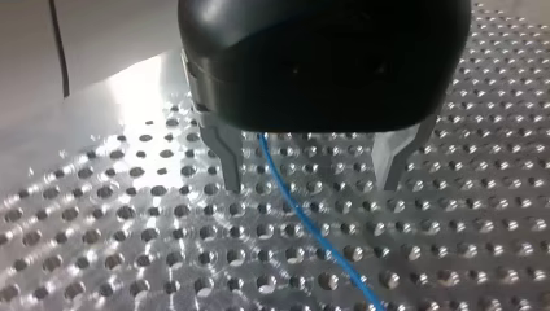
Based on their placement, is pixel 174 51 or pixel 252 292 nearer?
pixel 252 292

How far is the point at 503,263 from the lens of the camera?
191 mm

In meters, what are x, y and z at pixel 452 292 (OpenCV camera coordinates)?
(0.079, 0.057, 0.181)

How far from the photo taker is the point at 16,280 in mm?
180

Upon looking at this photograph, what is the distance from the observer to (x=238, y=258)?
190 mm

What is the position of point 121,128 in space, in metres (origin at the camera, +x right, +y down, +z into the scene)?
(-0.100, -0.024, 0.249)

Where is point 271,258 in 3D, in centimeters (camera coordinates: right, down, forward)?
(-0.4, 4.4, 19.1)

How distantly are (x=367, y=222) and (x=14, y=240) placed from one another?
0.18 m

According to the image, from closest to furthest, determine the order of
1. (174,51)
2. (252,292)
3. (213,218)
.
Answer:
(252,292), (213,218), (174,51)

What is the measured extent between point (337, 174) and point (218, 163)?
7.0 cm

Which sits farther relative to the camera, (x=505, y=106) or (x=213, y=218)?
(x=505, y=106)

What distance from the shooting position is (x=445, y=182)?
0.740 ft

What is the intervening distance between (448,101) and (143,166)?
20.7 centimetres

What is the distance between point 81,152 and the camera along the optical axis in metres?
0.23

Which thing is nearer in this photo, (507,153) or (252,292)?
(252,292)

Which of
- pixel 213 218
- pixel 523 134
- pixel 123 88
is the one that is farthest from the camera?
pixel 123 88

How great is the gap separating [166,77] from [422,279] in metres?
0.22

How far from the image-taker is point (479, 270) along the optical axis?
18.9cm

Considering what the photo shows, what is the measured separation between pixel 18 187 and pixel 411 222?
0.697 feet

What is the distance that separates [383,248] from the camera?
196mm

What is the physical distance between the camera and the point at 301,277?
184 mm

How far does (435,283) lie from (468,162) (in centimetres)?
8.8

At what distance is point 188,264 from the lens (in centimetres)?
18.7
